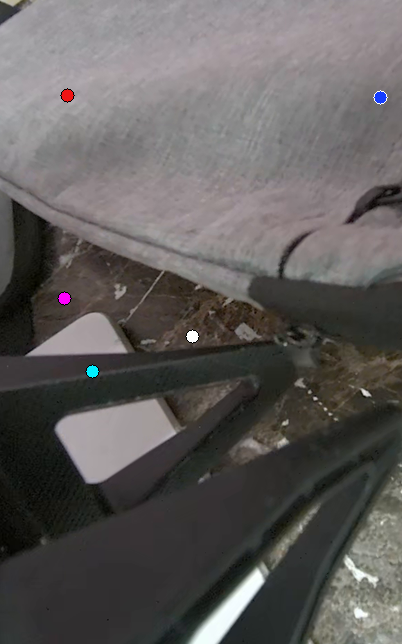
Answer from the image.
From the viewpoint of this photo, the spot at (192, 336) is 23 centimetres away.
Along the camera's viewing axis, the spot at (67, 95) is 18 centimetres out.
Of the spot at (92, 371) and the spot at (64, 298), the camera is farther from the spot at (64, 298).
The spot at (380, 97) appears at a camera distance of 13 centimetres.
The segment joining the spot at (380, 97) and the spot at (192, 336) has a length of 13 centimetres.
